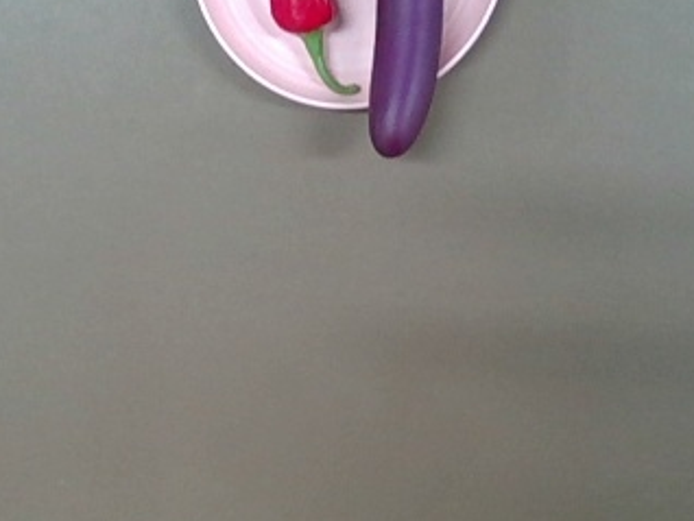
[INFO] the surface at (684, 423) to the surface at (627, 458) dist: 47 mm.
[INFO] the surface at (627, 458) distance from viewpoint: 634 mm.
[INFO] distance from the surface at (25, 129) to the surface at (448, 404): 358 mm.
